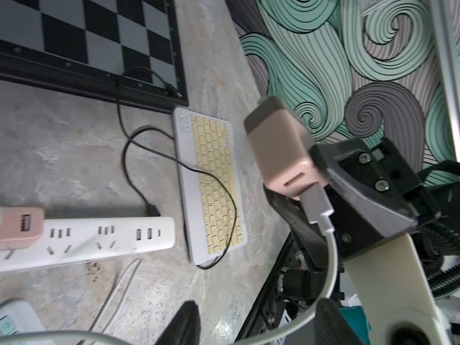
how far do the fingers have to go forward to get to the white power strip located at column 75, row 239 About 12.6 cm along the axis.
Say whether the white power strip located at column 75, row 239 is left of the gripper. True or false? true
